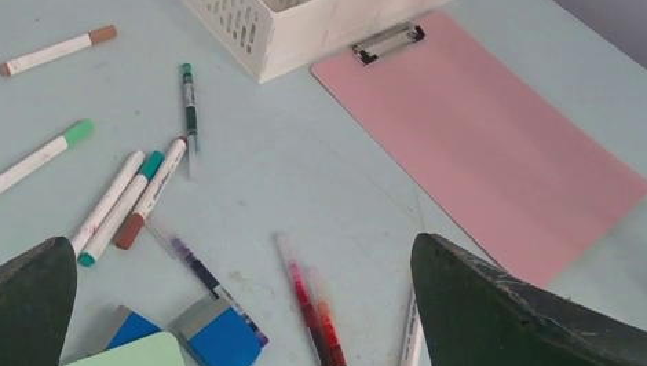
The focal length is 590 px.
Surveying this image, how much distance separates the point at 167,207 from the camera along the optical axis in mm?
495

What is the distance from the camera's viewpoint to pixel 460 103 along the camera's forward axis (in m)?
0.663

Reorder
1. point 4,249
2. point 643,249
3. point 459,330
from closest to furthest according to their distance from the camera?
point 459,330 → point 4,249 → point 643,249

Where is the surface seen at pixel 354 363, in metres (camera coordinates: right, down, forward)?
(0.022, 0.139, 0.463)

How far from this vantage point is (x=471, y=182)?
60.0cm

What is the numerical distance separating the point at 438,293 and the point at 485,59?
628mm

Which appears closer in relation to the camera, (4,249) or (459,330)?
(459,330)

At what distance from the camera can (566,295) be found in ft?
1.824

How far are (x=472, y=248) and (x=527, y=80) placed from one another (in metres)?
0.257

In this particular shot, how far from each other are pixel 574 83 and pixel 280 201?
0.412m

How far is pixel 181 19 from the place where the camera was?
2.064ft

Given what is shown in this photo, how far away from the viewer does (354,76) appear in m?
0.645

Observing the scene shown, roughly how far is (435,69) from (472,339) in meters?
0.599

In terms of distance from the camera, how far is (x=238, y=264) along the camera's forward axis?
1.584 feet

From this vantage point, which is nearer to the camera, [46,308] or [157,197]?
[46,308]

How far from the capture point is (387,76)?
65.9cm

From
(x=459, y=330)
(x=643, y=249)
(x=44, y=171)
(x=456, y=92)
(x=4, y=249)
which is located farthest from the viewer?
(x=456, y=92)

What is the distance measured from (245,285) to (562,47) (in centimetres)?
52.5

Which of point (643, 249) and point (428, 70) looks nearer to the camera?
point (643, 249)

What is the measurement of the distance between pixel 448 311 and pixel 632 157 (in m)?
0.636

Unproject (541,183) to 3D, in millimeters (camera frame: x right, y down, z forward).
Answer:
(215, 1, 624)

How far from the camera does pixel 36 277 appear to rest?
0.117 m

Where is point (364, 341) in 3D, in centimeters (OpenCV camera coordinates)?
(3.0, 12.5, 47.6)
